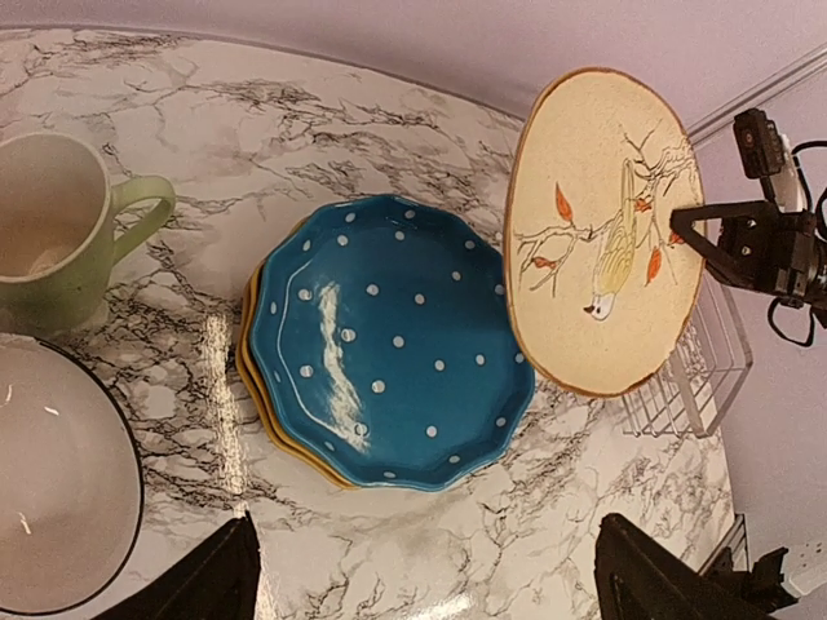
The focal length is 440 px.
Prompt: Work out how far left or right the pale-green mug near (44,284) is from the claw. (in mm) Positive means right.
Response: -160

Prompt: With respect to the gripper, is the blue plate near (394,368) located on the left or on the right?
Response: left

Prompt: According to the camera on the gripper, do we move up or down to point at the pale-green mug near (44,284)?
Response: up

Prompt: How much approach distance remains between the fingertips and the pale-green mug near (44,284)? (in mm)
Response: 67

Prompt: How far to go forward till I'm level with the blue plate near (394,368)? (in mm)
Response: 176

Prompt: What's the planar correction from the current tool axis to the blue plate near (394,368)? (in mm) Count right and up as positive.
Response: (-19, -57)

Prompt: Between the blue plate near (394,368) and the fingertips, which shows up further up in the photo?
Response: the blue plate near (394,368)

